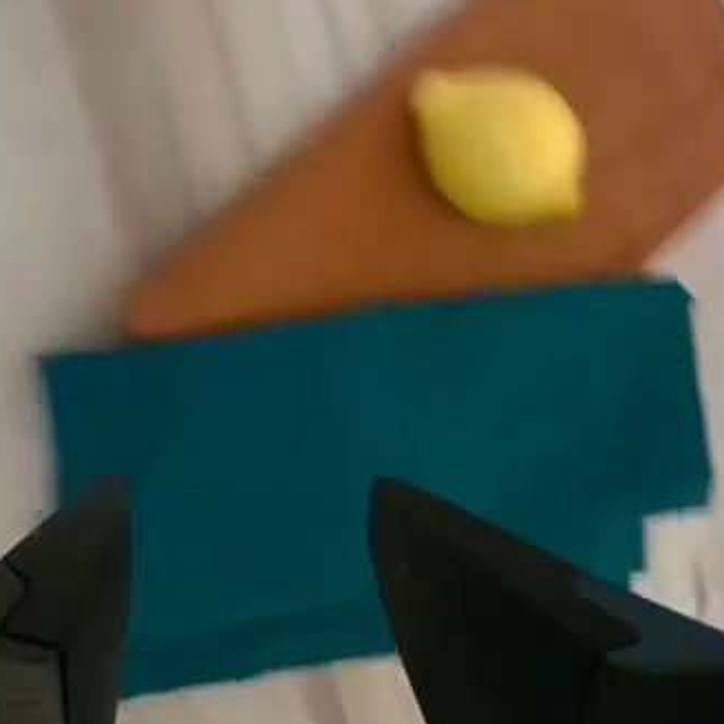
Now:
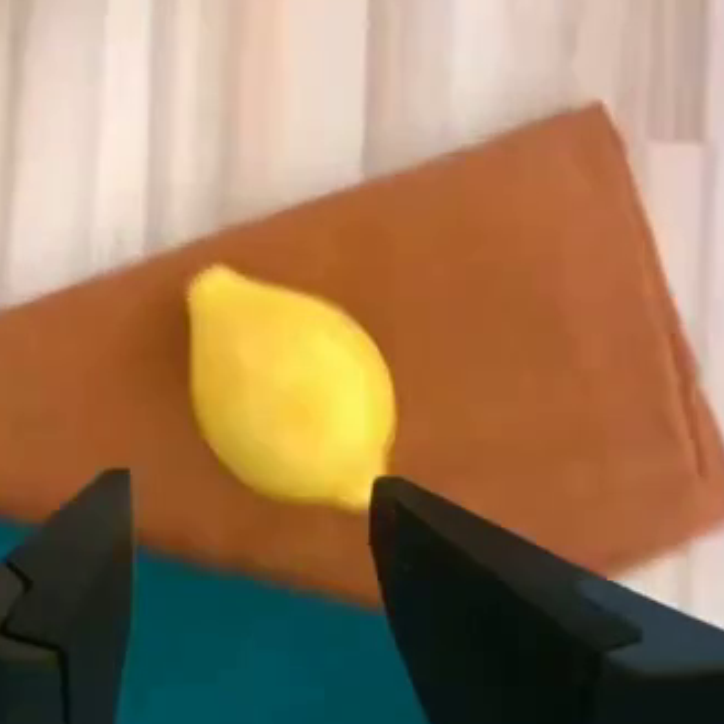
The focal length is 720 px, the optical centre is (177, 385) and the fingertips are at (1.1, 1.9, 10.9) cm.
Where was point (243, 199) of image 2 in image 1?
[397, 13]
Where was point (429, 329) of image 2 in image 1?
[571, 62]
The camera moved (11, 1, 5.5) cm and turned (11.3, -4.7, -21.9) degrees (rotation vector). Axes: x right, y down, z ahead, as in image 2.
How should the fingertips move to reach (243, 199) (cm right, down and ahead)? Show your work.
Match in image 1: (397, 13)
Lens distortion: small
Without the rotation = (397, 13) rotated by (-11.3, 4.7, 21.9) degrees = (540, 279)
Shift in x = 540 − 243 = 297 px
Pixels from centre = 540 − 177 = 363 px
Depth = (focal length × move right − pixels from centre × move ahead) ÷ shift = (720 × 11 − 363 × 5.5) ÷ 297 = (7920 − 1996.5) ÷ 297 = 5923.5 ÷ 297 = 19.9 cm
Right of the camera = (x − centre x) × depth ÷ focal length = (243 − 177) × 19.9 ÷ 720 = 1.8 cm
Down from the camera = (y − centre y) × depth ÷ focal length = (199 − 385) × 19.9 ÷ 720 = -5.1 cm
From the fingertips = (right, down, depth) − fingertips = (1.8, -5.1, 19.9) − (1.1, 1.9, 10.9) = (0.7, -7.0, 9.0) cm
Between the fingers? no
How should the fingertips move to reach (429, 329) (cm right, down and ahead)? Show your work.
Match in image 1: (571, 62)
Lens distortion: small
Without the rotation = (571, 62) rotated by (-11.3, 4.7, 21.9) degrees = (698, 383)
Shift in x = 698 − 429 = 269 px
Pixels from centre = 698 − 177 = 521 px
Depth = (focal length × move right − pixels from centre × move ahead) ÷ shift = (720 × 11 − 521 × 5.5) ÷ 269 = (7920 − 2865.5) ÷ 269 = 5054.5 ÷ 269 = 18.8 cm
Right of the camera = (x − centre x) × depth ÷ focal length = (429 − 177) × 18.8 ÷ 720 = 6.6 cm
Down from the camera = (y − centre y) × depth ÷ focal length = (329 − 385) × 18.8 ÷ 720 = -1.5 cm
From the fingertips = (right, down, depth) − fingertips = (6.6, -1.5, 18.8) − (1.1, 1.9, 10.9) = (5.5, -3.4, 7.9) cm
Between the fingers? no
